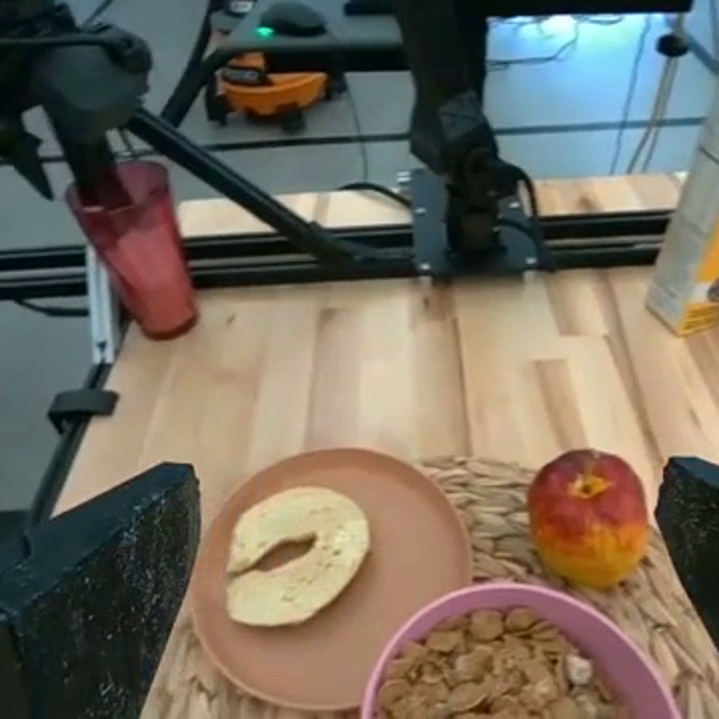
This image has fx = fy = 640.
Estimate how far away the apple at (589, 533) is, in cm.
38.5
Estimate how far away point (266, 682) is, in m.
0.383
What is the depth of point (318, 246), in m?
0.671
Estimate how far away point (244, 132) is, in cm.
291.5
